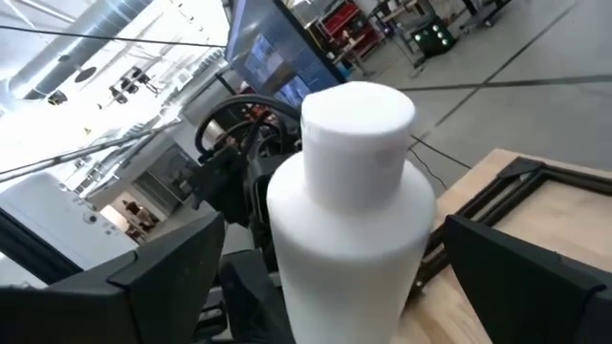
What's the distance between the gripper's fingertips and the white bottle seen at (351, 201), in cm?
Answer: approximately 3.8 cm
